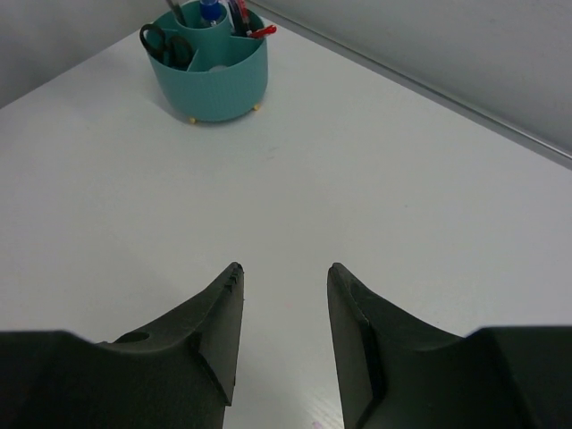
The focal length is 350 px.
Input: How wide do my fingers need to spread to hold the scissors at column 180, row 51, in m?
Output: ~0.031 metres
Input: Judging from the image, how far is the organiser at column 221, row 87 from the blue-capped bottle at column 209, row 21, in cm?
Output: ~7.6 centimetres
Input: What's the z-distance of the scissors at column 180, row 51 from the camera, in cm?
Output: ~41.7 centimetres
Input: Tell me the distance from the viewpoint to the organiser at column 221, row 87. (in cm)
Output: ~41.2 centimetres
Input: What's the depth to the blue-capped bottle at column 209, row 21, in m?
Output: ~0.406 metres
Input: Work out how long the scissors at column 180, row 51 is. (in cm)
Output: ~6.8 centimetres
